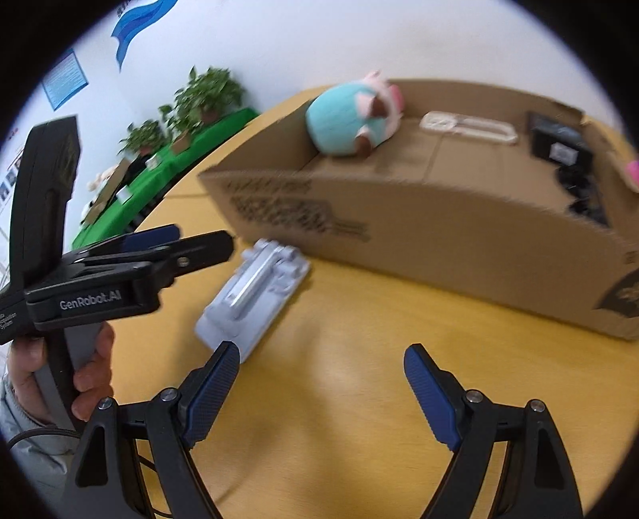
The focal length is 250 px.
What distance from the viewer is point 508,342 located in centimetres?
12.1

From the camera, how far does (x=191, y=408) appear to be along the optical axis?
0.065 metres

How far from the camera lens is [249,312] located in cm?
18.3

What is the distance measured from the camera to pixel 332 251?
189mm

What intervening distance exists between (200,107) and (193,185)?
76.0cm

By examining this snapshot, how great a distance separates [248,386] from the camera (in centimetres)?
16.1

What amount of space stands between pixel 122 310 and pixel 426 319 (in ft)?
0.572

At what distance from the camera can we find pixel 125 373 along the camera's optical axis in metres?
0.203

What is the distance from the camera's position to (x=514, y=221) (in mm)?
85

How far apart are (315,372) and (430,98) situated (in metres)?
0.427

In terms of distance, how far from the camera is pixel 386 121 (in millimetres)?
263

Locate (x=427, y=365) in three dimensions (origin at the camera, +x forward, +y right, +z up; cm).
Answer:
(8.8, 4.3, -3.6)

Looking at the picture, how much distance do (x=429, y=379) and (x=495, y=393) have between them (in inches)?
2.90

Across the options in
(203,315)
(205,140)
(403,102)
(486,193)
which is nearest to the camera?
(486,193)

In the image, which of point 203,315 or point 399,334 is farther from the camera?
point 203,315

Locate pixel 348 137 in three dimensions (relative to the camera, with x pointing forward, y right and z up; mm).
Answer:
(244, 31, 157)

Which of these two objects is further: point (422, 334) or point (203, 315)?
point (203, 315)

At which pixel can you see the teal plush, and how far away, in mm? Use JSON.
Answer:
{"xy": [344, 120], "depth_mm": 231}

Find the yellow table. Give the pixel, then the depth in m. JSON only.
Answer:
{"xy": [360, 379], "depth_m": 0.143}
